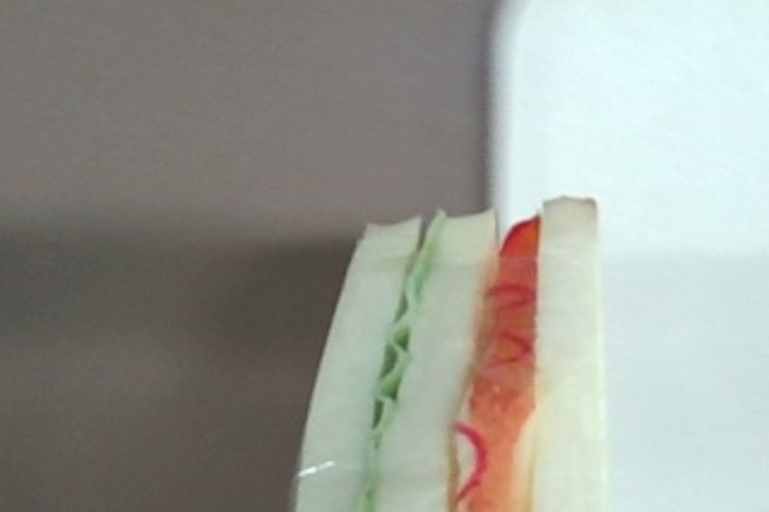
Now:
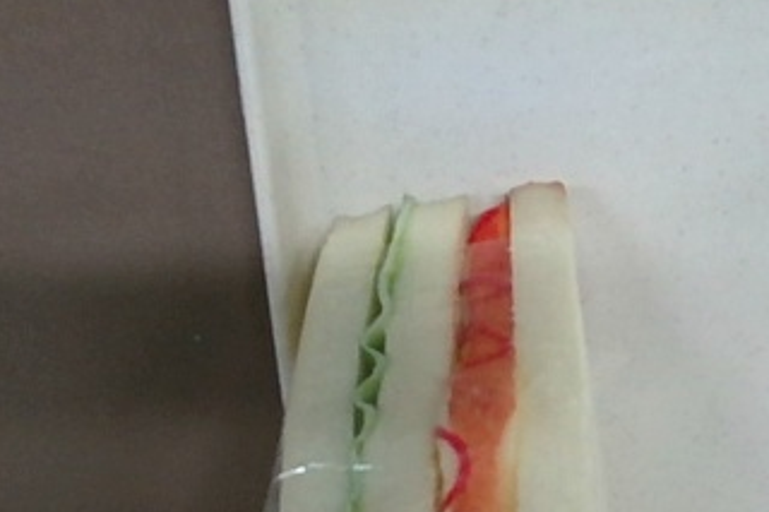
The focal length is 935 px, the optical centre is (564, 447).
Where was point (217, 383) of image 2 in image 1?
hidden
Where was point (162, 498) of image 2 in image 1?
hidden
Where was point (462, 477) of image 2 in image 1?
moved
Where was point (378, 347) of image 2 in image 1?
moved
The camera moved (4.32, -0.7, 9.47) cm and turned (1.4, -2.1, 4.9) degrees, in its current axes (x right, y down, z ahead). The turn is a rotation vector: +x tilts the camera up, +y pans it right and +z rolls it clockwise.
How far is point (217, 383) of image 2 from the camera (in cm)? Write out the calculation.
Same point in image 1: hidden, so can't triangulate
Depth ≈ 19.7 cm
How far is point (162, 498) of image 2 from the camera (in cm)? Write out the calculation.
Same point in image 1: hidden, so can't triangulate
Depth ≈ 20.2 cm
